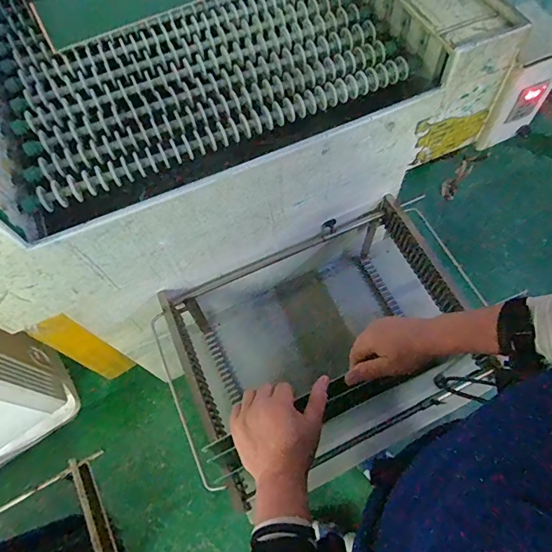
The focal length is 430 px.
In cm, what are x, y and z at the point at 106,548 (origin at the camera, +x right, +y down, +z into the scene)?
(-45.5, 73.4, 119.0)

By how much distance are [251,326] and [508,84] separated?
761mm

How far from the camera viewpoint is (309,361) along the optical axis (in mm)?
1070

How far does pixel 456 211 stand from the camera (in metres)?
1.223

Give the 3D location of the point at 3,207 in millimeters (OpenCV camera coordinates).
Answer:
(-379, -95, 612)

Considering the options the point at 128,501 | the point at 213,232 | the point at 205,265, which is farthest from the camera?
the point at 128,501

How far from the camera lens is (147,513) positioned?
142.0cm

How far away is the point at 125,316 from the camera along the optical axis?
91.5 centimetres

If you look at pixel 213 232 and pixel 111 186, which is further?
pixel 213 232

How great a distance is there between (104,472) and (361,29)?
1521 mm

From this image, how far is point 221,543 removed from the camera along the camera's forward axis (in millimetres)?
1346

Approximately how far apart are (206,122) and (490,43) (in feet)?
1.564

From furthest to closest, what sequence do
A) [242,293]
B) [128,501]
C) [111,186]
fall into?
1. [128,501]
2. [242,293]
3. [111,186]

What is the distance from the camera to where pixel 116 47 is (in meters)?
0.810

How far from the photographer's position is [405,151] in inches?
32.87

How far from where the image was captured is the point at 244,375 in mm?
1044

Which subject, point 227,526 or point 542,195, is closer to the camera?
point 542,195

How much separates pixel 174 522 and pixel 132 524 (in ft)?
0.455

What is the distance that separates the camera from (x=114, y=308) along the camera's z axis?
863mm

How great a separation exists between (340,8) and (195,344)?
2.617 feet

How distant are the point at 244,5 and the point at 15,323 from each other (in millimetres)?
740

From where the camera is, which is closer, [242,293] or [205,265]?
[205,265]

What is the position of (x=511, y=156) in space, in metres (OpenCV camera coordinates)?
(0.575, -0.292, 1.015)
